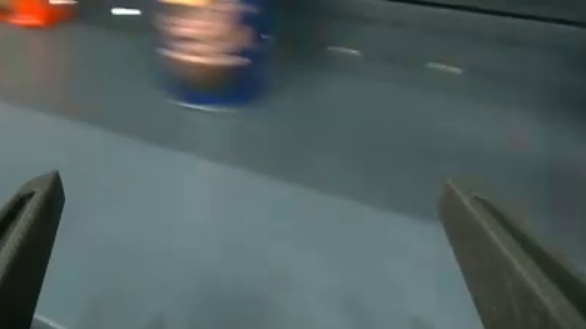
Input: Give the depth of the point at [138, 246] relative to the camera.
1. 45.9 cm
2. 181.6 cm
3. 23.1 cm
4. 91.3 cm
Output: 3
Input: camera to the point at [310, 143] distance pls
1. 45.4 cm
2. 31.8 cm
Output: 2
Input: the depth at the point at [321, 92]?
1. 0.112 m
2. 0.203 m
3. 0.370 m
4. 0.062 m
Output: 3
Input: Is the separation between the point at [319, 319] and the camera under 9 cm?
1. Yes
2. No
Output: 2
